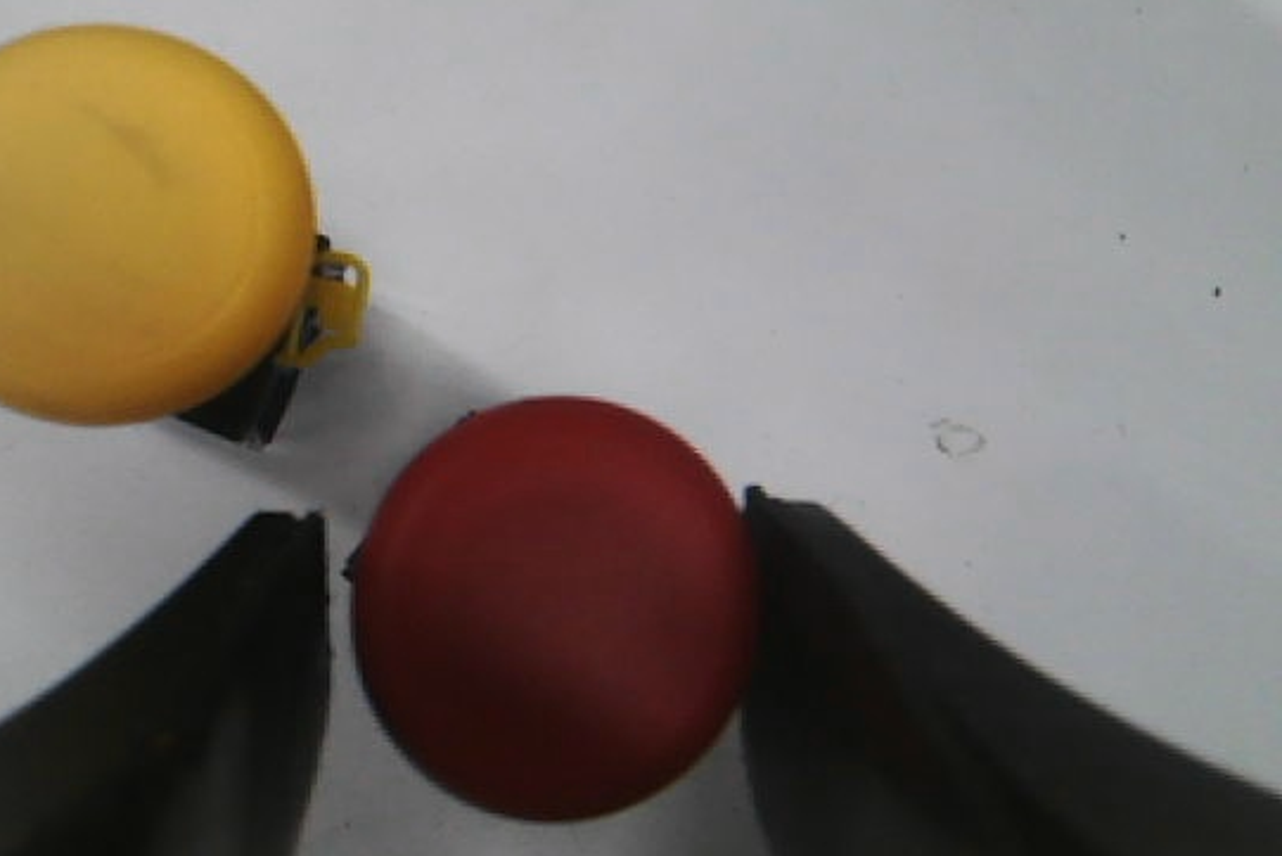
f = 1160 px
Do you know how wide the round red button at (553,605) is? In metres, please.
About 0.038 metres.

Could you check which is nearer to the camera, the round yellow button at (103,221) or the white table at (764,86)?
The round yellow button.

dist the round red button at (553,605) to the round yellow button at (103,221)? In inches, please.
About 2.1 inches.

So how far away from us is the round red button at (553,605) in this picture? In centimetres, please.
About 10.5 centimetres.

